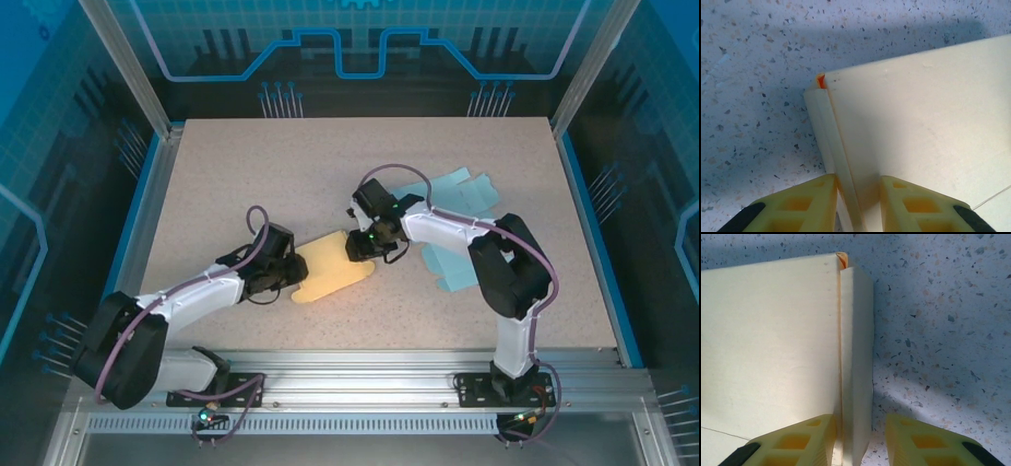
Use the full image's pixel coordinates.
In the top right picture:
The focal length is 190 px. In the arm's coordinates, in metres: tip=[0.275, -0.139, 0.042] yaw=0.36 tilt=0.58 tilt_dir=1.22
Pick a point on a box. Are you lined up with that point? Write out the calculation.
Box: pixel (918, 120)
Spot straight below the gripper: (858, 185)
Offset right in the image ≈ 0.033 m
Offset up in the image ≈ 0.031 m
Image right, in the arm's axes = (cos(yaw), sin(yaw)) = (cos(0.36), sin(0.36)) = (0.936, 0.352)
Image up, in the arm's axes = (-sin(yaw), cos(yaw)) = (-0.352, 0.936)
Move = offset right · image right + offset up · image up = 0.033 · (0.936, 0.352) + 0.031 · (-0.352, 0.936) = (0.020, 0.041) m
New position = tip + move = (0.275, -0.139) + (0.020, 0.041) = (0.295, -0.098) m
Length of the move = √(0.020² + 0.041²) = 0.046 m
Lined up (within 0.02 m)? 0.046 ≥ 0.02, so no
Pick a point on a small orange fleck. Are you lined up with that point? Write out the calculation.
Small orange fleck: pixel (820, 79)
Spot straight below the gripper: (858, 185)
Offset right in the image ≈ -0.019 m
Offset up in the image ≈ 0.050 m
Image right, in the arm's axes = (cos(yaw), sin(yaw)) = (cos(0.36), sin(0.36)) = (0.936, 0.352)
Image up, in the arm's axes = (-sin(yaw), cos(yaw)) = (-0.352, 0.936)
Move = offset right · image right + offset up · image up = -0.019 · (0.936, 0.352) + 0.050 · (-0.352, 0.936) = (-0.035, 0.040) m
New position = tip + move = (0.275, -0.139) + (-0.035, 0.040) = (0.240, -0.099) m
Length of the move = √((-0.035)² + 0.040²) = 0.053 m
Lined up (within 0.02 m)? 0.053 ≥ 0.02, so no
